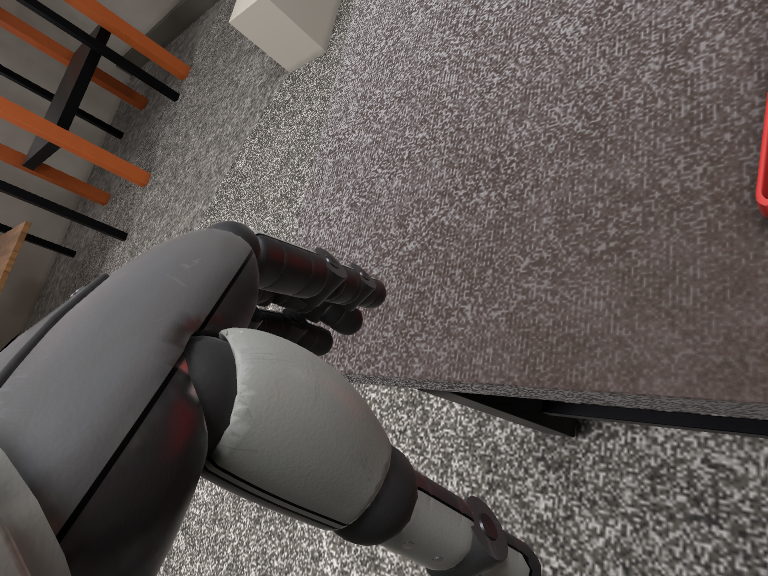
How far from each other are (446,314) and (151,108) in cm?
504.6

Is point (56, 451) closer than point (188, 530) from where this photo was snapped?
Yes

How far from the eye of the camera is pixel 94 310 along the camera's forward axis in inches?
2.83

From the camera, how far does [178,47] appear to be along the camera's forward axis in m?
4.821

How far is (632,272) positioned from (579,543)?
92.9 centimetres

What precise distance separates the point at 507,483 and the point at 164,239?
2.836m

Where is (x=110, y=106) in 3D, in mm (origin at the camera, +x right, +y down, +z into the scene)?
(-3056, -2028, 5611)

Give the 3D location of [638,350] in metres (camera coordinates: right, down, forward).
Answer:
(0.187, 0.046, 0.369)

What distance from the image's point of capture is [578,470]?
45.04 inches

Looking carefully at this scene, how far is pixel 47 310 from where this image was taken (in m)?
4.612

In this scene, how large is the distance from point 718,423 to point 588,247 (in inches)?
23.71

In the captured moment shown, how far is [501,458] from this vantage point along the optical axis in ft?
4.178

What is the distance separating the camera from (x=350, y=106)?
2.483 feet

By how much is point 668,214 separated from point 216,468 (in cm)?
40.8

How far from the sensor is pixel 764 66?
38.1 cm

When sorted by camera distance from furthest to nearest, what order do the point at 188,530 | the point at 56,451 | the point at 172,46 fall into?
the point at 172,46
the point at 188,530
the point at 56,451

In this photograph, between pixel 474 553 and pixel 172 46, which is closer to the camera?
pixel 474 553

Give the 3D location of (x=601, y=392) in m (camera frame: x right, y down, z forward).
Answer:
(0.163, 0.078, 0.377)

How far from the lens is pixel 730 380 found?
1.070 feet

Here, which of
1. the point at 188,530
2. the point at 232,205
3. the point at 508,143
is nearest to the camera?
the point at 508,143

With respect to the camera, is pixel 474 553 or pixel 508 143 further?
pixel 508 143

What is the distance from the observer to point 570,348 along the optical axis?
1.323 feet

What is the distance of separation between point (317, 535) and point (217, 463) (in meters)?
1.695
